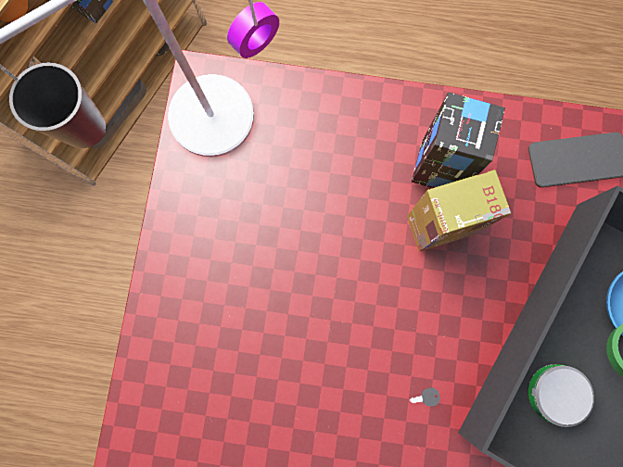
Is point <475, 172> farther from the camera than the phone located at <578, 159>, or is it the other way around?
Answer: phone located at <578, 159>
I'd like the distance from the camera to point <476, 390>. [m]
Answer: 0.807
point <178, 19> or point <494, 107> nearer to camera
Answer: point <494, 107>
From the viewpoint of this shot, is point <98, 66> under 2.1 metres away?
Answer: Yes
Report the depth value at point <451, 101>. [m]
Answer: 0.687
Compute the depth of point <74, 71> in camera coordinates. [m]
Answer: 1.516
